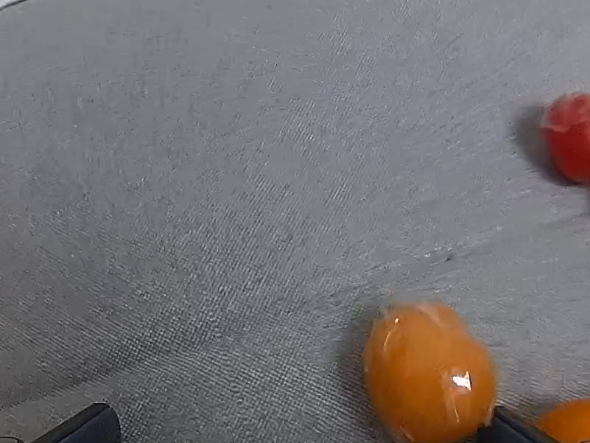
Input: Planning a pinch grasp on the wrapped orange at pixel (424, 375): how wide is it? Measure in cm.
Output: 3.3 cm
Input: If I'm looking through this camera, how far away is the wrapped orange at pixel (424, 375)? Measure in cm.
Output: 13.5 cm
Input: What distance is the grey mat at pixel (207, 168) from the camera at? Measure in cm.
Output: 18.7 cm
